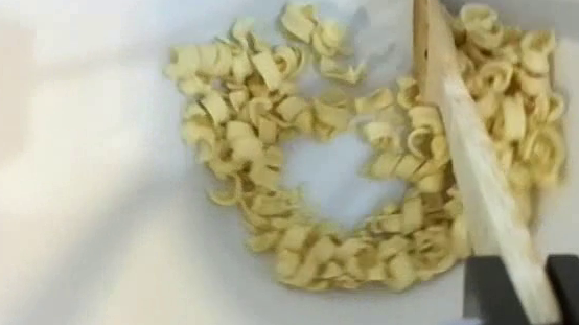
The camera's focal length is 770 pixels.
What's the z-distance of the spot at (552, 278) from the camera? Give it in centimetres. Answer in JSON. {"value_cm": 15.2}
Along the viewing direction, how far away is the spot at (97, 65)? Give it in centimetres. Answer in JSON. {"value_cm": 32.5}
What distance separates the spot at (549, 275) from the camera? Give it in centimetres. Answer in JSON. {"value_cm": 15.4}
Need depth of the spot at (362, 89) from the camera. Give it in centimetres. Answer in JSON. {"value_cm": 36.2}
